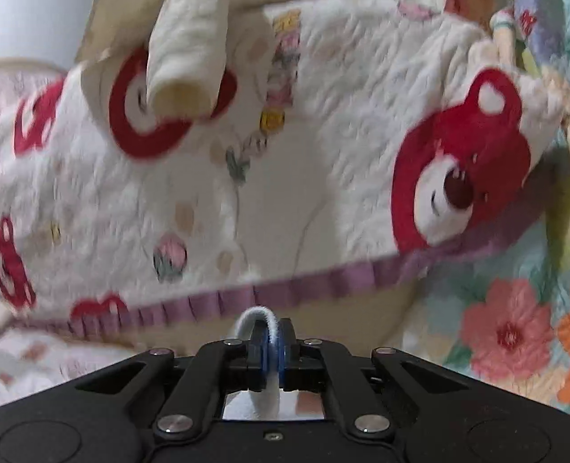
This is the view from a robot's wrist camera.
Please tell me the depth of the spot at pixel [559, 306] as seen from the camera.
Answer:
Approximately 0.329 m
distance from the spot at pixel [236, 303] to the spot at pixel [363, 120]?
Answer:
Approximately 0.322 m
Can you tell me whether the spot at pixel [461, 441] or the spot at pixel [465, 31] is closer to the camera?
Answer:
The spot at pixel [461, 441]
